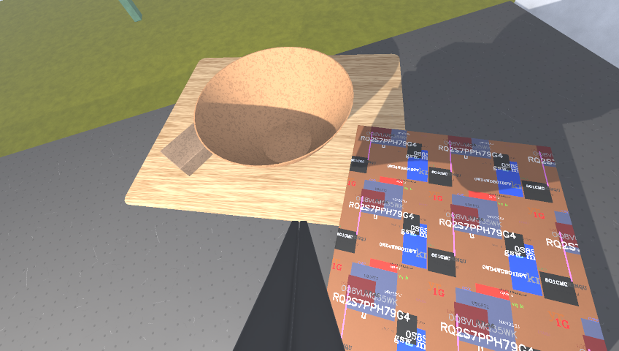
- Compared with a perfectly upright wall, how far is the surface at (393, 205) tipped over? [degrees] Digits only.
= 90
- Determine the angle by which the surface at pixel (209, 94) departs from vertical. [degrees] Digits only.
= 26
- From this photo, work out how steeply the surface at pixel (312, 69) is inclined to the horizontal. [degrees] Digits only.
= 60
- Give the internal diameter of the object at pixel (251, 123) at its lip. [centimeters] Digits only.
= 17.2
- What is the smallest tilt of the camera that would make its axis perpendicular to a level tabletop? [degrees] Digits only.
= 28
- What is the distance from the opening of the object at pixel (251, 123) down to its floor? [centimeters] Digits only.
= 8.2
